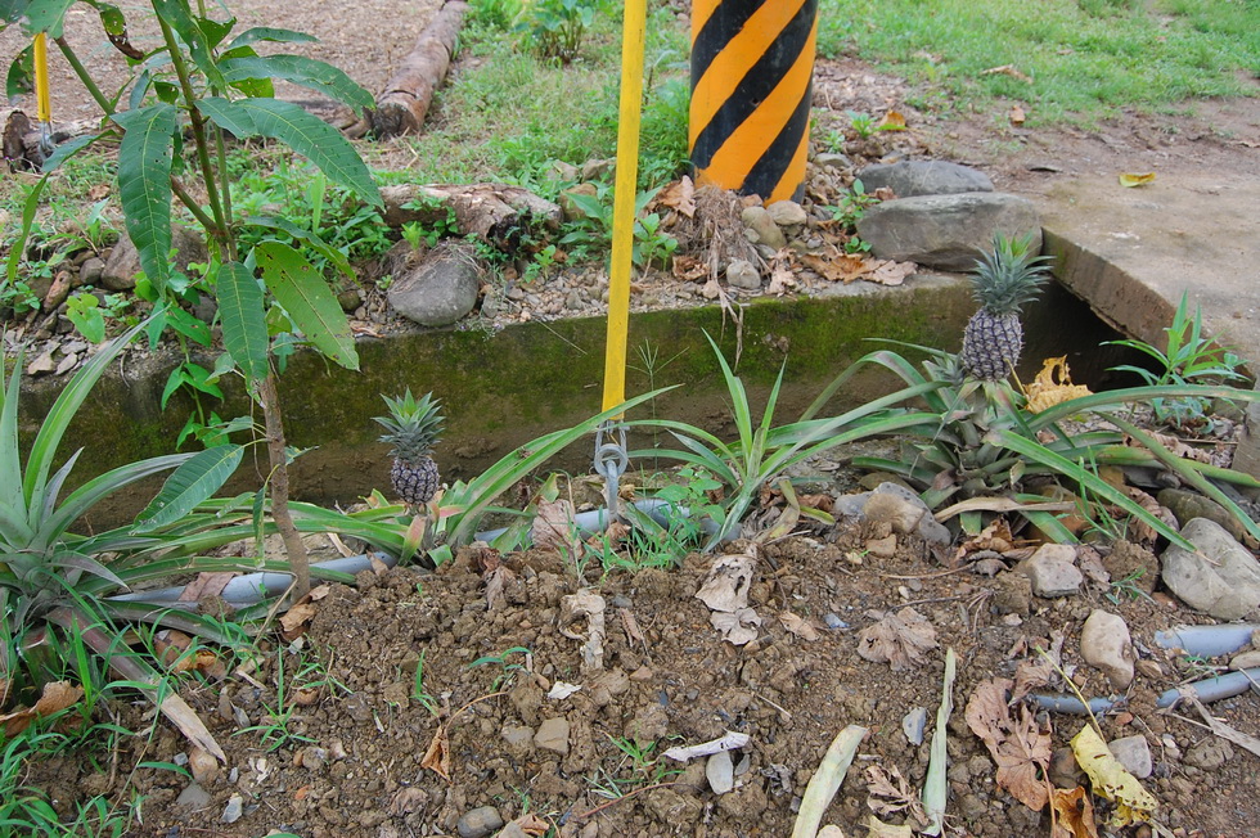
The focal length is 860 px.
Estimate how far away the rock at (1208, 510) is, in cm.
212.3
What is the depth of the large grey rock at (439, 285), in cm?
273.6
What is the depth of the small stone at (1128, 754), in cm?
154.8
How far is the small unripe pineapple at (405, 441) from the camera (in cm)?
200.6
